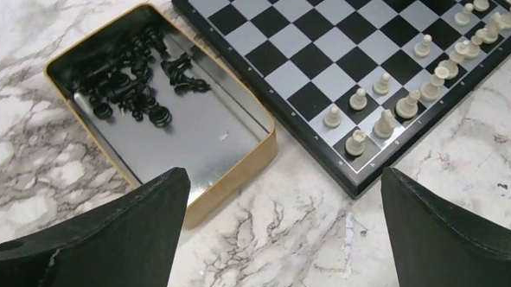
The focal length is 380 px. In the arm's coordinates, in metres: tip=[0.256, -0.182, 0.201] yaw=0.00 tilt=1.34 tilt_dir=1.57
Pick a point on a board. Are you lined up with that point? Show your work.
Board: pixel (315, 14)
Going straight down, the gripper lands at: (290, 251)
Error right in the image ≈ 0.024 m
Error up in the image ≈ 0.237 m
Image right, in the arm's axes = (cos(yaw), sin(yaw)) = (cos(0.00), sin(0.00)) = (1.000, 0.000)
Image up, in the arm's axes = (-sin(yaw), cos(yaw)) = (0.000, 1.000)
Move = error right × image right + error up × image up = 0.024 × (1.000, 0.000) + 0.237 × (0.000, 1.000) = (0.024, 0.237) m
Goal = tip + move = (0.256, -0.182) + (0.024, 0.237) = (0.280, 0.055) m
Distance to move = √(0.024² + 0.237²) = 0.238 m
Lined up (within 0.02 m)? 0.238 ≥ 0.02, so no
